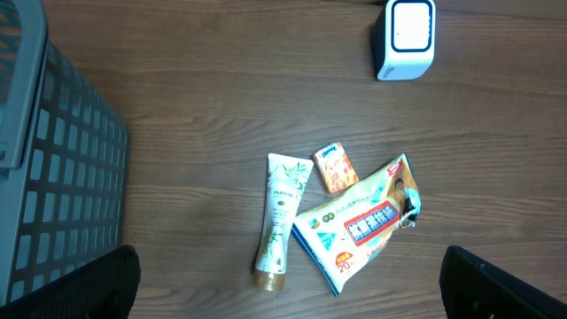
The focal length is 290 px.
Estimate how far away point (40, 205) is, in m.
0.246
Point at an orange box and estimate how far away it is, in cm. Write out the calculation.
Location: (331, 159)
Endpoints: (325, 148), (345, 188)
Span in the image = sqrt((345 - 325)^2 + (188 - 148)^2) = 45 px
True span ≈ 7.6 cm
Depth = focal length * true span / span in the image = 290 * 7.6 / 45 = 49.0 cm
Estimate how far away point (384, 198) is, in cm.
46.0
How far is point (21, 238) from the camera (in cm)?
22.5
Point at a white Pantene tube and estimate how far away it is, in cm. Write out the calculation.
Location: (288, 168)
Endpoints: (275, 290), (291, 157)
Span in the image = sqrt((291 - 275)^2 + (290 - 157)^2) = 134 px
True span ≈ 21.0 cm
Depth = focal length * true span / span in the image = 290 * 21.0 / 134 = 45.4 cm
